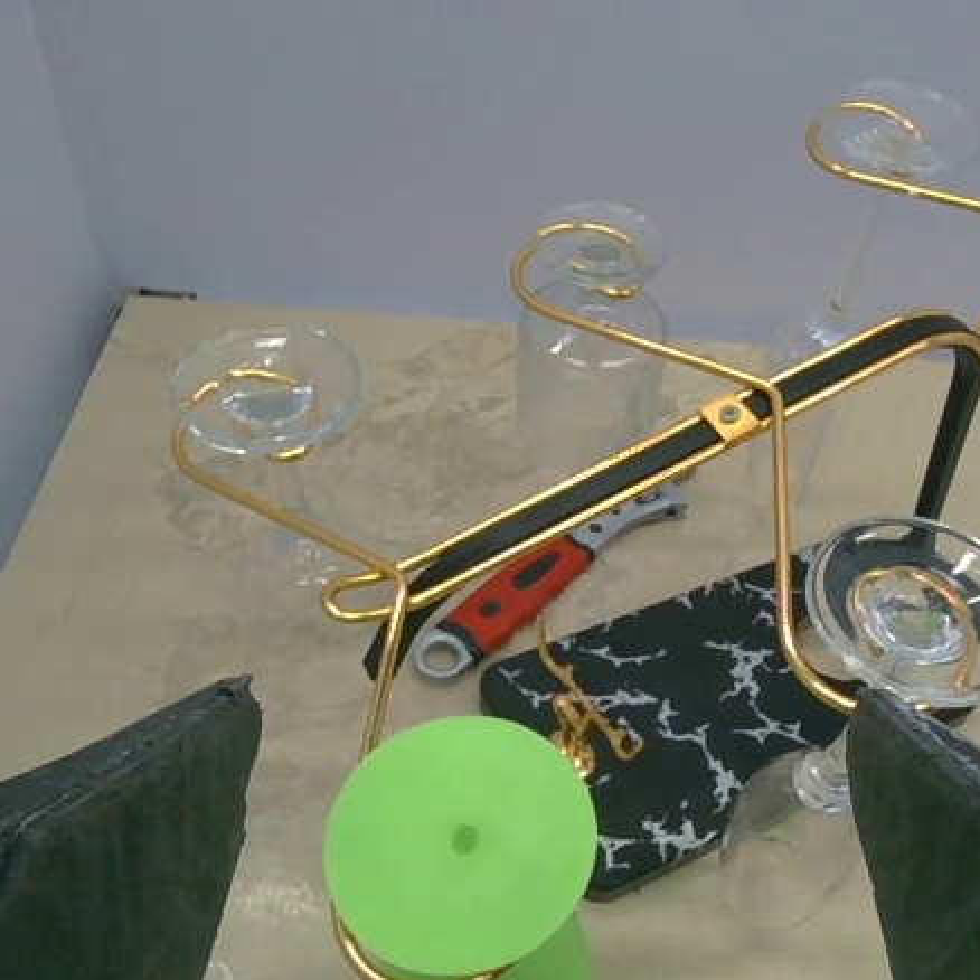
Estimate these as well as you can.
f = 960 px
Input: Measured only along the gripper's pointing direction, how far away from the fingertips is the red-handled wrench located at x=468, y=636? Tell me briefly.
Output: About 24.5 cm.
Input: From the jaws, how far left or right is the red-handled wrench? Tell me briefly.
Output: Looks like 6.9 cm to the left.
